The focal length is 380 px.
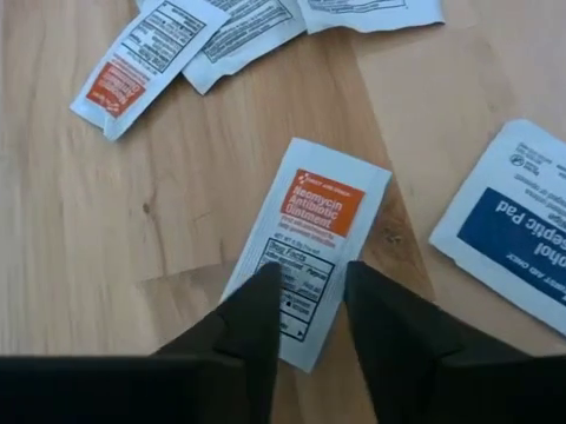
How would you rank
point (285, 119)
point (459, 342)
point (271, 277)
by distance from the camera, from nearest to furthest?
point (459, 342), point (271, 277), point (285, 119)

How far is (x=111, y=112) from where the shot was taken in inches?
4.76

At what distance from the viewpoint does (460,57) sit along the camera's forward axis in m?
0.113

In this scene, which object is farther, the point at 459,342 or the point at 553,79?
the point at 553,79

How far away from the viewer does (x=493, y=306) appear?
0.097 meters

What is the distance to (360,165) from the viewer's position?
0.109m

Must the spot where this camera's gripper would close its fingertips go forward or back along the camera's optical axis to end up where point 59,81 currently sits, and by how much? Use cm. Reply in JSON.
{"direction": "forward", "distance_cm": 1.8}

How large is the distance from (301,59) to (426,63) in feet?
0.123

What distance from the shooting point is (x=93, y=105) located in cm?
12.3

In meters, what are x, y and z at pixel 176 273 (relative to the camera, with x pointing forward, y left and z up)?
(0.108, 0.030, -0.018)

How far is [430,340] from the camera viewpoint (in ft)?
0.206

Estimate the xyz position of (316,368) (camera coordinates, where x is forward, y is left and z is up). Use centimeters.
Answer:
(9.9, -0.9, -4.1)

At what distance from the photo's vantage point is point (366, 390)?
9.6cm

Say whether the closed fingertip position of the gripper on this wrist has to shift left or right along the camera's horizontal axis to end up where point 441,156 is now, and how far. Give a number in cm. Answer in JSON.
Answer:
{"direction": "right", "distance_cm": 3.5}

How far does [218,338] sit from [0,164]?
4.22 inches

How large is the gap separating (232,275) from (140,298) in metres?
0.027

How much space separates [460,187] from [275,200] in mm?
51

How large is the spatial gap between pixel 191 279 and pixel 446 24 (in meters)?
0.108

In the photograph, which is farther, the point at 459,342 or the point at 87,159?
the point at 87,159

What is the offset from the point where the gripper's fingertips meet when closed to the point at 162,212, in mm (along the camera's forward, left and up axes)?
(3, 46, 20)

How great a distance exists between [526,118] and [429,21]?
0.040 m

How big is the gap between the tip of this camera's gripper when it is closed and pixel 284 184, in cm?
3.0

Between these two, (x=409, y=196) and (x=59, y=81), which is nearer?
(x=409, y=196)

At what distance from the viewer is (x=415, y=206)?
10.5cm

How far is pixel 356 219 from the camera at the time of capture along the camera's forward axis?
0.105 m

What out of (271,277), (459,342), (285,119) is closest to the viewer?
(459,342)

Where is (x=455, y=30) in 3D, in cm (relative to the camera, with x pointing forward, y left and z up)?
(11.5, -5.2, 5.5)
